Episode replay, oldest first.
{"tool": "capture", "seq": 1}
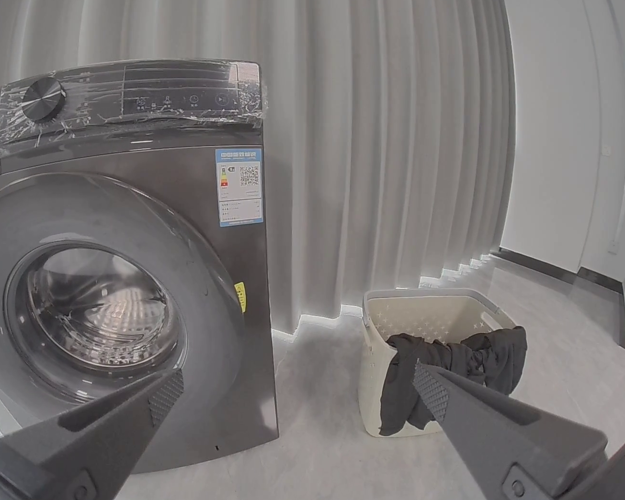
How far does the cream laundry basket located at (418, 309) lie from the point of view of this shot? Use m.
0.719 metres
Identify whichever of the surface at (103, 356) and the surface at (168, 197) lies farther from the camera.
the surface at (103, 356)
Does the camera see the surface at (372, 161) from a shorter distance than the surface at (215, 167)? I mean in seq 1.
no
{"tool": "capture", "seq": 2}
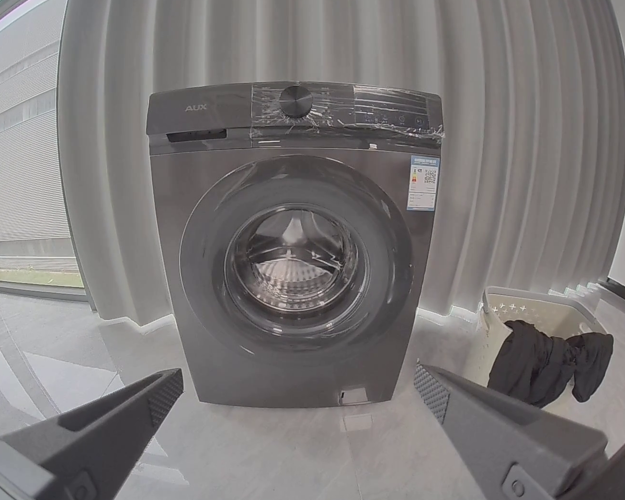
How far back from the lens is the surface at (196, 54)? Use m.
0.676 metres
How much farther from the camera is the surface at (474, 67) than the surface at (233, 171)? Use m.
0.352 metres
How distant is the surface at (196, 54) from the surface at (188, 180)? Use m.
0.624 metres
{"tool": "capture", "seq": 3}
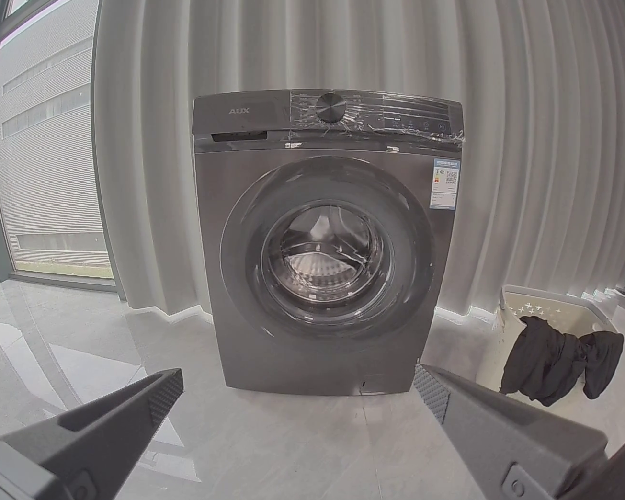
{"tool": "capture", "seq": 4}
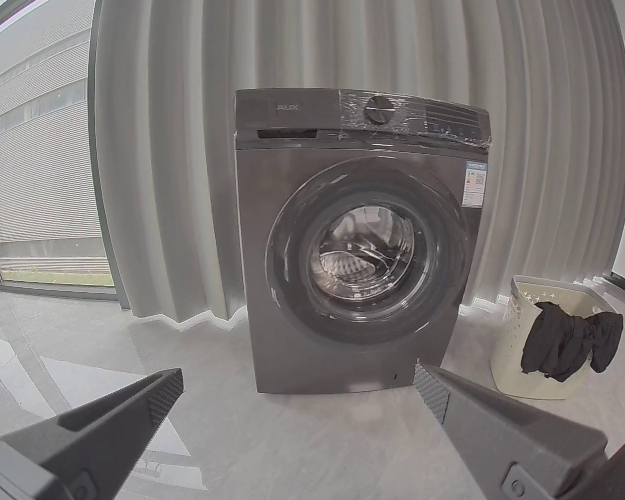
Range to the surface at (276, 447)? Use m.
0.560 metres
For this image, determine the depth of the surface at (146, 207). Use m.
0.871 metres
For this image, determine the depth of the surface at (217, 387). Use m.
0.736 metres
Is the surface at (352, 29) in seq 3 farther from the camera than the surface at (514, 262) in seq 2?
no
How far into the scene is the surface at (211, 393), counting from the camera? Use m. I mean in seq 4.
0.710 metres
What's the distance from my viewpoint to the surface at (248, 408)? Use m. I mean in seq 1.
0.481 metres
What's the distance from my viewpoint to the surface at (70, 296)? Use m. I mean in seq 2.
1.080 metres
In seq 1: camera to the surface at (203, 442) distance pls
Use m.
0.455 metres
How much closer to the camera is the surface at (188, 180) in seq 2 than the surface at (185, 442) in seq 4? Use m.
0.092 metres
